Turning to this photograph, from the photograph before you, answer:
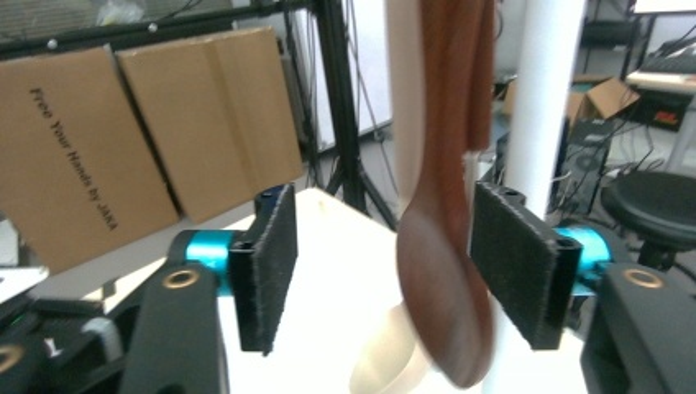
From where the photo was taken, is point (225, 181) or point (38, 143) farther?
point (225, 181)

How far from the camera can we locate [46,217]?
1.601 meters

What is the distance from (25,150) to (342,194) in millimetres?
1357

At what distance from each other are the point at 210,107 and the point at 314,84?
0.571 m

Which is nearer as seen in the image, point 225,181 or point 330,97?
point 330,97

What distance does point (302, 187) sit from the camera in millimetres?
2149

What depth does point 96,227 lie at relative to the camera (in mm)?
1733

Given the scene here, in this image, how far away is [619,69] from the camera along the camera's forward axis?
8.027ft

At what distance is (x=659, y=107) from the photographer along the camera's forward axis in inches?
88.09

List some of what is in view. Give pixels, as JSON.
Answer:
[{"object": "dark spoon", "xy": [447, 247]}]

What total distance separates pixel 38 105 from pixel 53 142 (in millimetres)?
154

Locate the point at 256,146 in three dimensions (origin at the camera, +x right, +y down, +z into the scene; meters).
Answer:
(-0.516, -0.277, 2.017)

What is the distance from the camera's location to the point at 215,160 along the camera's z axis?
189.9 centimetres

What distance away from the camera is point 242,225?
0.739m

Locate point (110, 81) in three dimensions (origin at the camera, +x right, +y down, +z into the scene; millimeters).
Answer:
(-1060, -512, 1580)

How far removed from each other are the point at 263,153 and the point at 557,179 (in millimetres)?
1499

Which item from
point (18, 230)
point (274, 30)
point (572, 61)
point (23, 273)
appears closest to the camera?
point (572, 61)

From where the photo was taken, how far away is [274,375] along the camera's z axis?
0.423 meters
